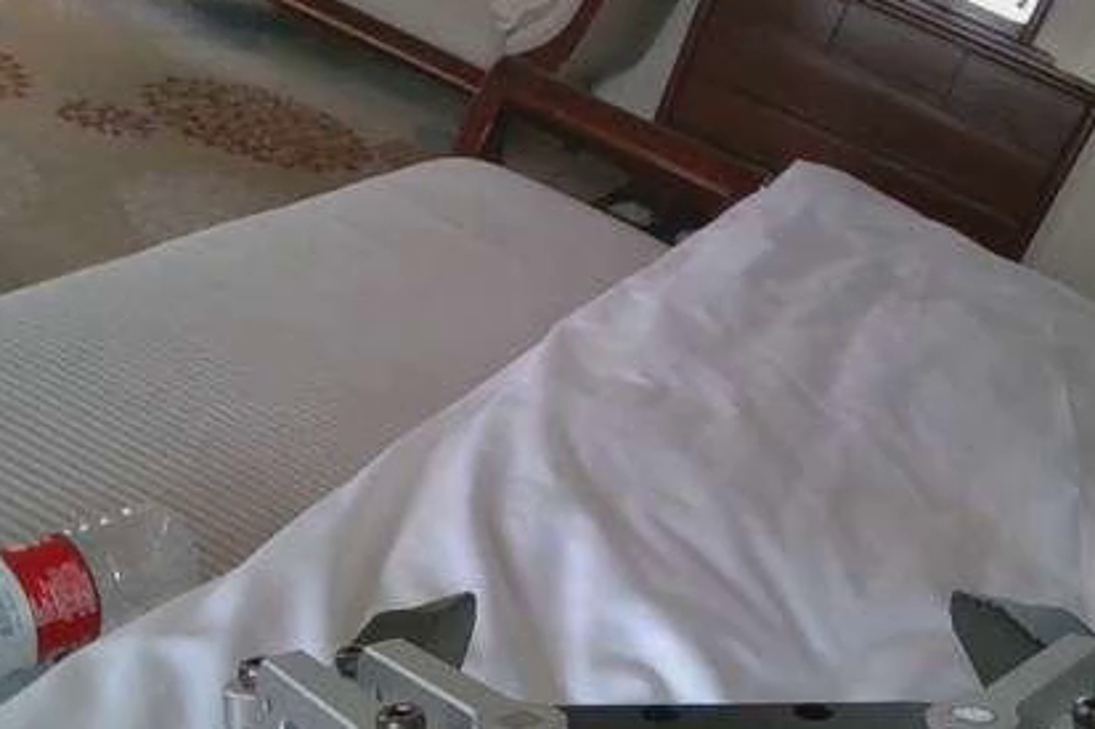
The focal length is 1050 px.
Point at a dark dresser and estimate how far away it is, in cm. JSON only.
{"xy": [809, 62], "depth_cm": 298.7}
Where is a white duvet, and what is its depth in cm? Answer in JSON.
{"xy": [828, 420], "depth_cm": 81.0}
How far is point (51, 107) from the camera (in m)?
2.278
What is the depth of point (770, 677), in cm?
50.7
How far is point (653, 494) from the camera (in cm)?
59.8
